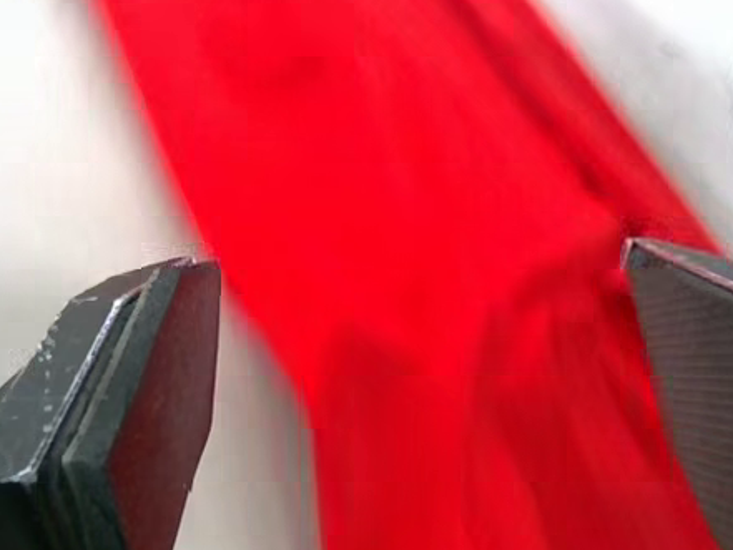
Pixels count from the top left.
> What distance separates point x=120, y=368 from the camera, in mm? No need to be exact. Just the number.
64
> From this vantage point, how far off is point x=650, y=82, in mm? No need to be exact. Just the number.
327
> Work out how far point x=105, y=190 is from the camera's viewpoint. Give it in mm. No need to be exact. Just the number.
139
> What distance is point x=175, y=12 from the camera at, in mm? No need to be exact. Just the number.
174
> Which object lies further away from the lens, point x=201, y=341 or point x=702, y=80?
point x=702, y=80
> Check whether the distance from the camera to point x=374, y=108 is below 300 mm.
yes
